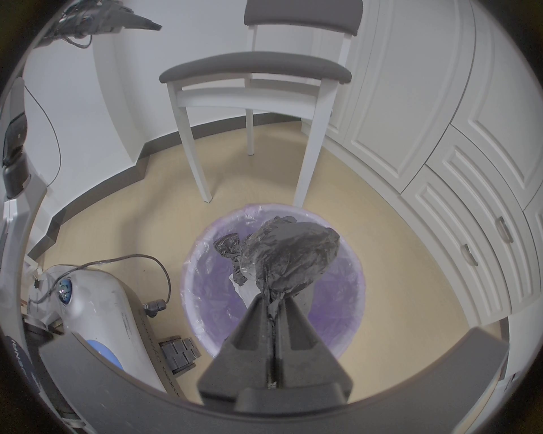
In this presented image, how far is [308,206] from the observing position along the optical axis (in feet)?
1.834

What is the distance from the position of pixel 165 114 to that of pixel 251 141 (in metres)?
0.595

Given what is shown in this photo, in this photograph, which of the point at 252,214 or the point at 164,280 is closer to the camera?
the point at 252,214

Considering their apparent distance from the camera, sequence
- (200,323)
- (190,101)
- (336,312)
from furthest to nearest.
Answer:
(190,101)
(336,312)
(200,323)

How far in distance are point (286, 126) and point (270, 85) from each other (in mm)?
1000

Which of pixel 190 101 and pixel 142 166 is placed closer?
pixel 190 101

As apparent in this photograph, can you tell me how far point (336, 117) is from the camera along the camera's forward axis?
2.174 feet

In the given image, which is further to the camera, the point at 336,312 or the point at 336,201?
the point at 336,201

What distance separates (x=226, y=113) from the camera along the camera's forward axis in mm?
850

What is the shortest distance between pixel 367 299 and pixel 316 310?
27.8 cm

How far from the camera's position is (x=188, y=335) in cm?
28.3

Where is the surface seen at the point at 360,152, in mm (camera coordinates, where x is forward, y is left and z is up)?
(637, -451, 327)

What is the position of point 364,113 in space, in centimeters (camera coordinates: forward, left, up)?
(51.4, -43.0, 47.5)

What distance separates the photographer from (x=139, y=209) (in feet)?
1.658

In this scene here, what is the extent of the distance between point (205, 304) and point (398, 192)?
78.4 cm

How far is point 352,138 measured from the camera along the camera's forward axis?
2.088ft

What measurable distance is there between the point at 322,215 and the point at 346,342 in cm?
45.0

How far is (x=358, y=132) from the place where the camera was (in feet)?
1.952

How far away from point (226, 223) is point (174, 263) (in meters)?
0.330

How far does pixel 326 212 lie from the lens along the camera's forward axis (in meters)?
0.544

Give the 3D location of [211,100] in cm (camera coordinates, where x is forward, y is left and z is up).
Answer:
(23.0, 11.8, 23.1)

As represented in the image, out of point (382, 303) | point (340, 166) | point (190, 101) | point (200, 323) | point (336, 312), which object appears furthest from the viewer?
point (340, 166)

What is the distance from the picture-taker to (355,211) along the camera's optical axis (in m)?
0.558
